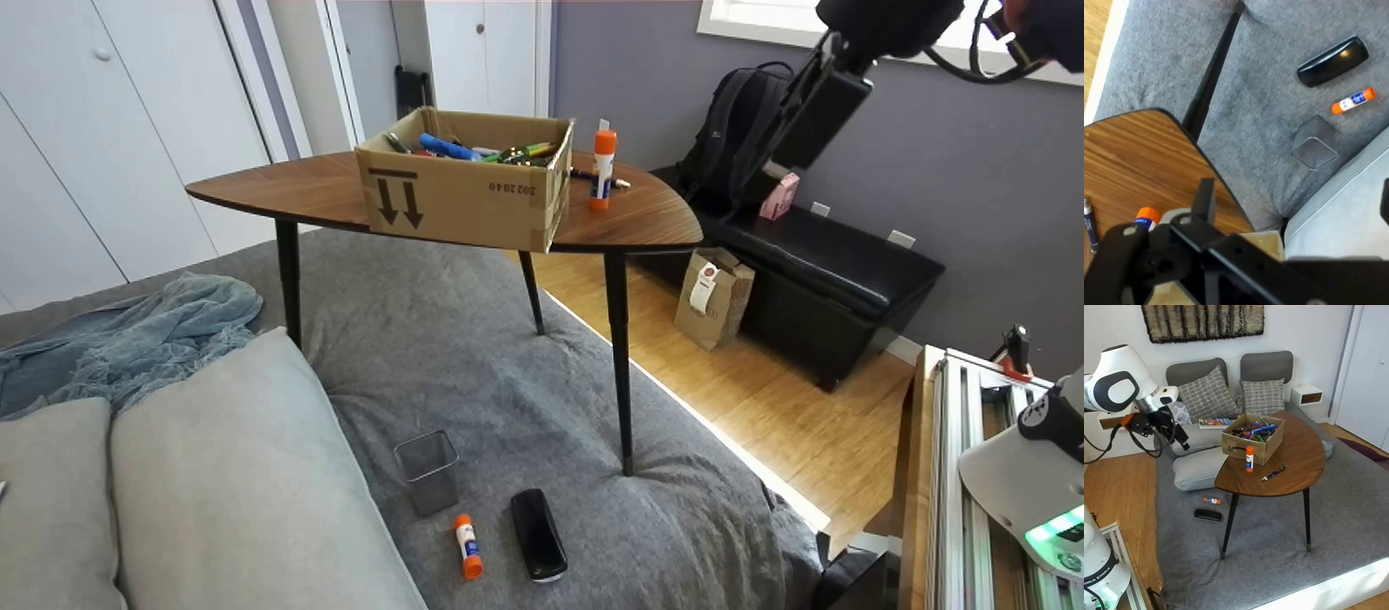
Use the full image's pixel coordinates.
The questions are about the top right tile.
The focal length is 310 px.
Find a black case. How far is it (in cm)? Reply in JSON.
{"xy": [1333, 61], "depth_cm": 67.8}
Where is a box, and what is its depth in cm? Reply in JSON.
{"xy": [1268, 243], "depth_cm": 37.9}
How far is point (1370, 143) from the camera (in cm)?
76.9
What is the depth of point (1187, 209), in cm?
37.8
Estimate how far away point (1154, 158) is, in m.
0.35
